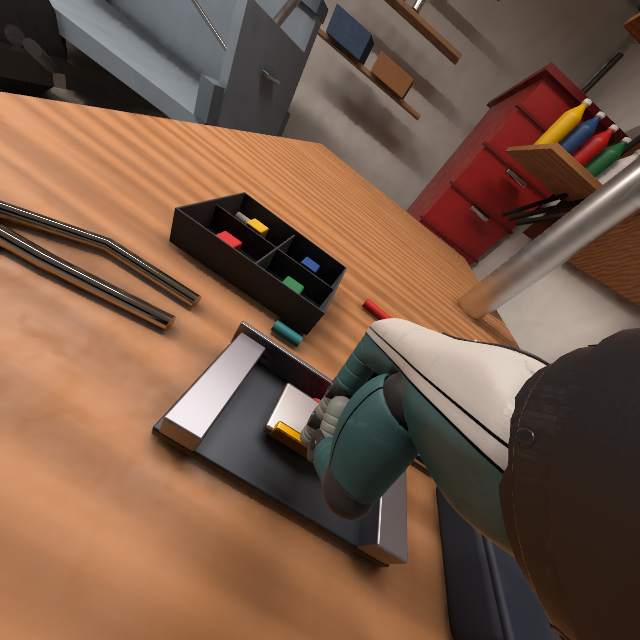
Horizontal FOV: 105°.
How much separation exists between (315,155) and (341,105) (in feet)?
10.528

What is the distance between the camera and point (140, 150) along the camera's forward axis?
41.8 centimetres

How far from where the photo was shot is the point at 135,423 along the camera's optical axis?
18.1 cm

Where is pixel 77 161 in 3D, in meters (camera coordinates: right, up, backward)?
(-0.322, 0.211, -0.321)

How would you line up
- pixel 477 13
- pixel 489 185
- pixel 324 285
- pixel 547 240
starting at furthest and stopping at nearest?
1. pixel 477 13
2. pixel 489 185
3. pixel 547 240
4. pixel 324 285

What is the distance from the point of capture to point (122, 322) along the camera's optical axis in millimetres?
221

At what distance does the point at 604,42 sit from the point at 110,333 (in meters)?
5.069

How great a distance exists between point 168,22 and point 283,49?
5.049ft

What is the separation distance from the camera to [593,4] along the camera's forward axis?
2.522 m

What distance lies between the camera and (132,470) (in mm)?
164

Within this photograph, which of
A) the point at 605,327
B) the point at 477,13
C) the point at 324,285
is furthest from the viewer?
the point at 477,13

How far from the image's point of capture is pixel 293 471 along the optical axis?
0.676 feet

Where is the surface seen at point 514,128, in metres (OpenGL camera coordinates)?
(1.508, 1.485, -1.876)

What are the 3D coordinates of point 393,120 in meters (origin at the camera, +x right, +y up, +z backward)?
(1.045, 2.836, -3.439)

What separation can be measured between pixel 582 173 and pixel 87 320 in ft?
6.746

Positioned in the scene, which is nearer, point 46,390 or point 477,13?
point 46,390

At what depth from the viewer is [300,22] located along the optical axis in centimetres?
212.3

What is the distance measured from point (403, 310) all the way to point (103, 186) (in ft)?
1.870

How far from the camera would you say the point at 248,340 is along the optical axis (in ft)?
0.772

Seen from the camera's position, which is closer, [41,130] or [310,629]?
[310,629]

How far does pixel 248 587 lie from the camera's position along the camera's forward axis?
15.8 centimetres

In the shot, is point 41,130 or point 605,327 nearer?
point 41,130

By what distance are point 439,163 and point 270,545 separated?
4.554 m
